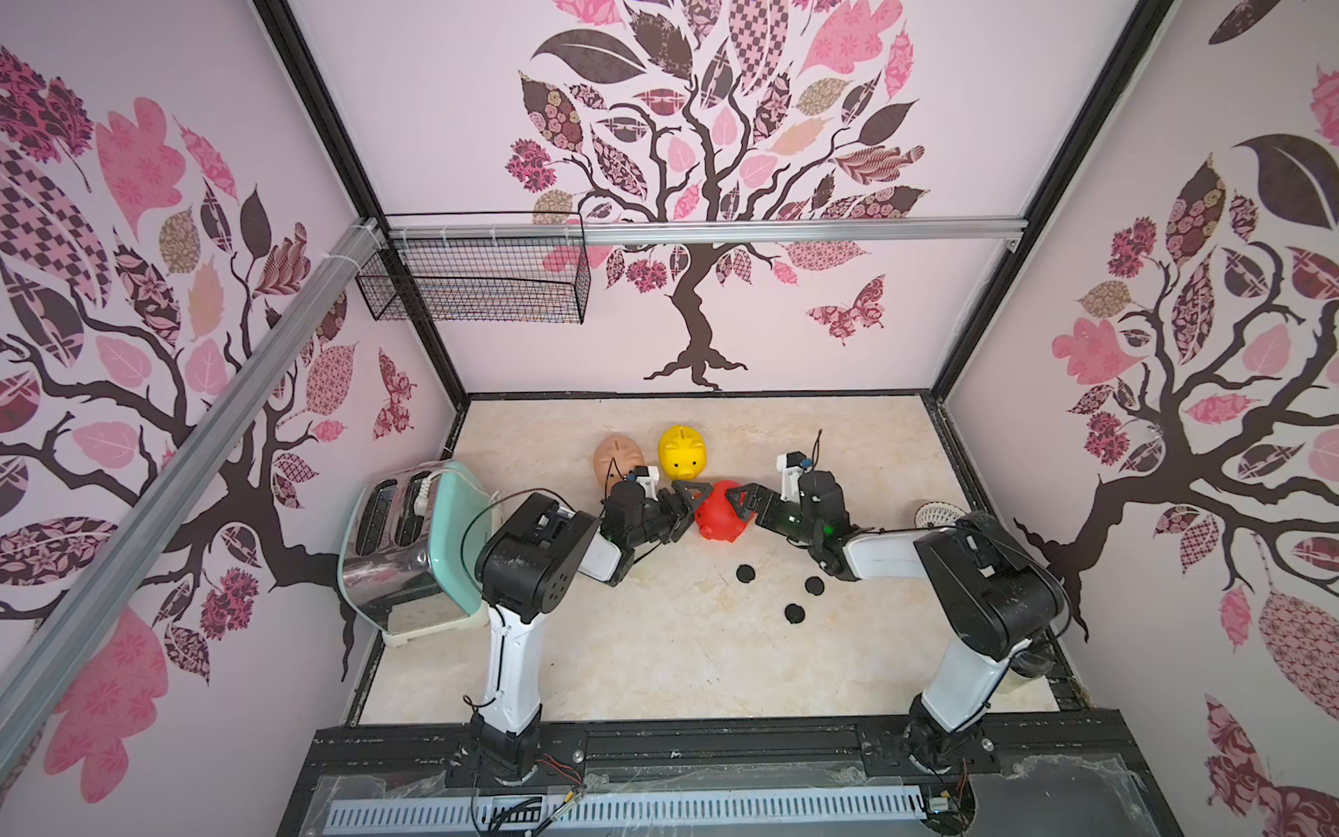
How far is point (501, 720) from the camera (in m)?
0.630
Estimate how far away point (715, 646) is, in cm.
86.2
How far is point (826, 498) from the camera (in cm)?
74.8
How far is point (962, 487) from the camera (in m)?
1.071
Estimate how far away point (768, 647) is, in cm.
86.1
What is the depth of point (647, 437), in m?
1.164
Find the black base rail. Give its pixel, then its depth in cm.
(818, 754), 76.4 cm
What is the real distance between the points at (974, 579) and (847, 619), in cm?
42.6
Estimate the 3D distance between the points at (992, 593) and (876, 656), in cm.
41.0
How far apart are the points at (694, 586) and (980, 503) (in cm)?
65.4
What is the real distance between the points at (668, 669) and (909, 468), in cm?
66.0
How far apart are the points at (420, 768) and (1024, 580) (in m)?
0.851
